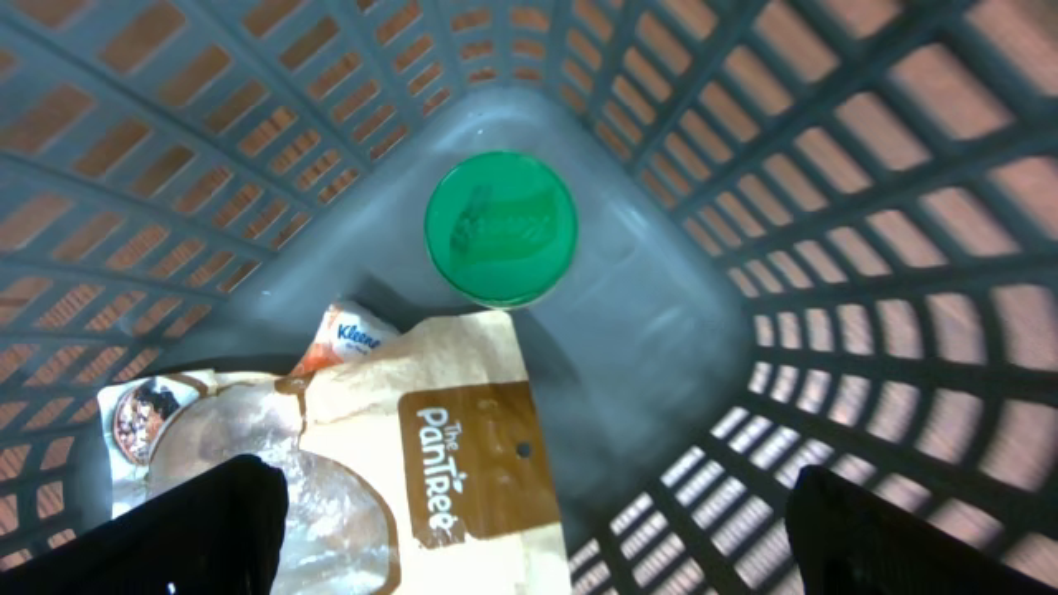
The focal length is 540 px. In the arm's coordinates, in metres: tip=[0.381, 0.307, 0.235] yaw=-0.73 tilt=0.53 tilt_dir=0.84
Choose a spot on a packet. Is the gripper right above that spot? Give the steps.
Packet: pixel (351, 333)
Spot straight below the gripper: (528, 392)
Offset right in the picture ≈ -0.093 m
Offset up in the picture ≈ 0.029 m
Picture right, in the arm's axes = (cos(yaw), sin(yaw)) = (cos(-0.73), sin(-0.73)) = (0.745, -0.667)
Picture up, in the arm's axes = (-sin(yaw), cos(yaw)) = (0.667, 0.745)
Move = offset right · picture right + offset up · picture up = -0.093 · (0.745, -0.667) + 0.029 · (0.667, 0.745) = (-0.050, 0.084) m
New position = tip + move = (0.381, 0.307) + (-0.050, 0.084) = (0.331, 0.391) m
Distance to move = √((-0.050)² + 0.084²) = 0.098 m
Lined up (within 0.02 m)? 0.098 ≥ 0.02, so no
